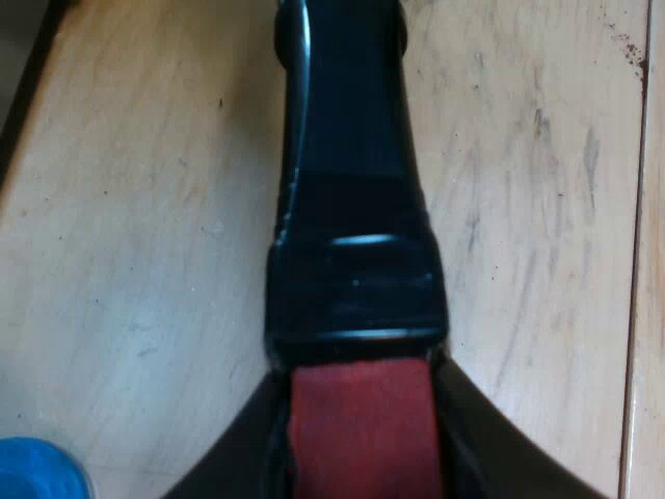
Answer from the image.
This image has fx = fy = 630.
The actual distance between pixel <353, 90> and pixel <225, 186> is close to 15.1 cm.
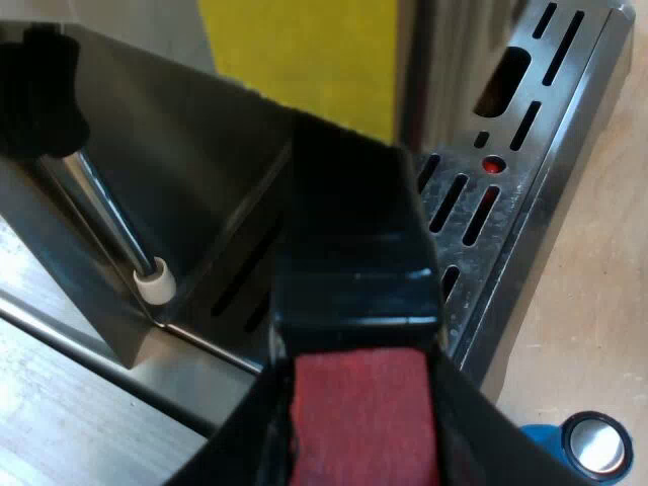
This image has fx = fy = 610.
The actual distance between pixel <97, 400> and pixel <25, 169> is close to 11.0 cm.
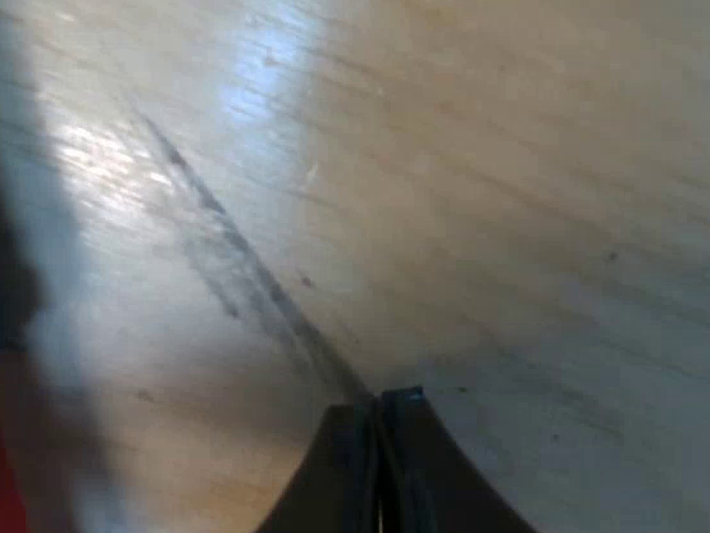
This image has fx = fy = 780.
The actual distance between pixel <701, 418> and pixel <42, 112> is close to 11.2 cm.
